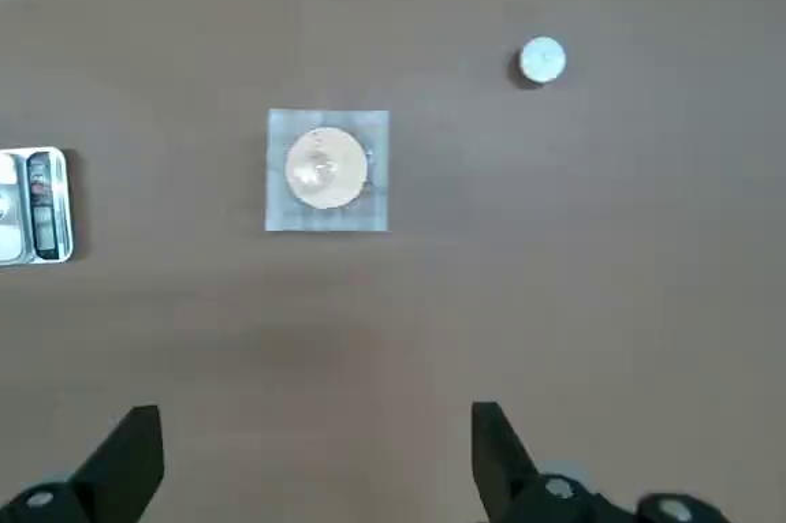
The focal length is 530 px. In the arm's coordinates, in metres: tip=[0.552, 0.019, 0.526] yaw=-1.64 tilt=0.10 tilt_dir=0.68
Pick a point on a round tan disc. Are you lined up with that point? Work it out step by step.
Round tan disc: pixel (326, 164)
Going straight down, the gripper lands at: (371, 245)
Offset right in the picture ~ -0.043 m
Offset up in the picture ~ 0.095 m
Picture right, in the arm's axes = (cos(yaw), sin(yaw)) = (cos(-1.64), sin(-1.64)) = (-0.069, -0.998)
Picture up, in the arm's axes = (-sin(yaw), cos(yaw)) = (0.998, -0.069)
Move = offset right * picture right + offset up * picture up = -0.043 * (-0.069, -0.998) + 0.095 * (0.998, -0.069) = (0.098, 0.036) m
Target = tip + move = (0.552, 0.019) + (0.098, 0.036) = (0.650, 0.055) m
Distance to move = sqrt(0.098**2 + 0.036**2) = 0.104 m
Lined up (within 0.02 m)? 0.104 >= 0.02, so no
